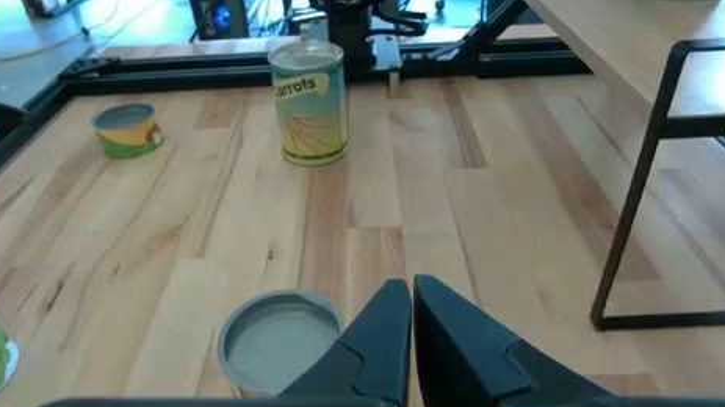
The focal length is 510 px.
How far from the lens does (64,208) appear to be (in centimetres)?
44.7

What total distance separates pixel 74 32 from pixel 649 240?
13.163 ft

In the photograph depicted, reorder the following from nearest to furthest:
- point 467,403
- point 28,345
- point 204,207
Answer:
point 467,403 < point 28,345 < point 204,207

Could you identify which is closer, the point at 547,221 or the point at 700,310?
the point at 700,310

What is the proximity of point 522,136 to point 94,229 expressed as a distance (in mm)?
409

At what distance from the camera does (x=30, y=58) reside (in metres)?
3.221

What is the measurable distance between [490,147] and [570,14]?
0.162 meters

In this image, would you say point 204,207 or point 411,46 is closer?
point 204,207

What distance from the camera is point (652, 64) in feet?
0.938

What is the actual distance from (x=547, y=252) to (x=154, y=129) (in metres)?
0.400

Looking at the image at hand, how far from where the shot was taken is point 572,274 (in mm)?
358

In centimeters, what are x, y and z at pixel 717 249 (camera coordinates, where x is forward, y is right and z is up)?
(37.3, 26.3, -3.4)

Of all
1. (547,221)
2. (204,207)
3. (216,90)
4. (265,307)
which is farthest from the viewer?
(216,90)

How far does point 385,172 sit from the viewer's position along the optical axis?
474mm

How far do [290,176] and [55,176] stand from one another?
235 millimetres

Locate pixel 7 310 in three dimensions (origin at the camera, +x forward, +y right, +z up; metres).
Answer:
(0.352, -0.250, -0.075)

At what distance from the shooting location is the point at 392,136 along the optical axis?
52.9 centimetres

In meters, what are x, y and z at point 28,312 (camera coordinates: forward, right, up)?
(0.350, -0.233, -0.076)

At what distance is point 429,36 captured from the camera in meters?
0.710

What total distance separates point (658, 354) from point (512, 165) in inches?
8.57

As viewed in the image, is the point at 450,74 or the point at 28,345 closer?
the point at 28,345

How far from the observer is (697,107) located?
23.4cm

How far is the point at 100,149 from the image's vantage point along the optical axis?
532 mm
